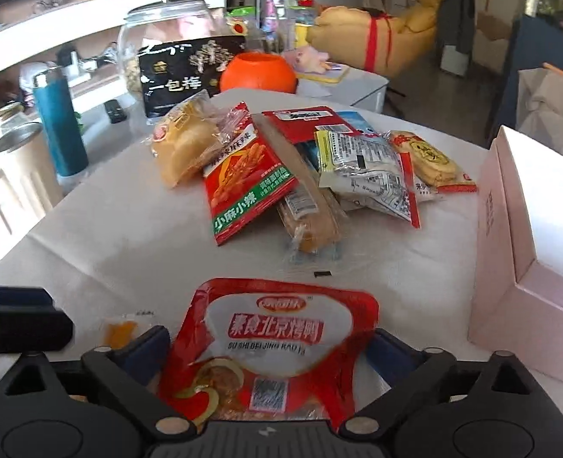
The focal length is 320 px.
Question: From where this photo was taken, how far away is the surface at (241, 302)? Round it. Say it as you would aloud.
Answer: Five inches

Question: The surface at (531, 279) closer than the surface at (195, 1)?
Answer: Yep

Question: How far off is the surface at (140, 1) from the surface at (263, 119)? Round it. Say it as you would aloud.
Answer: Seventy-eight inches

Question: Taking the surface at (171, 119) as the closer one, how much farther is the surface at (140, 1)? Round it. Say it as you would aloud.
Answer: Forty-eight inches

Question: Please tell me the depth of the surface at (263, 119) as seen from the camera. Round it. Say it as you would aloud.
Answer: Ten inches

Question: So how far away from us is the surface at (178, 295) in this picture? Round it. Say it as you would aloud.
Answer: Seven inches

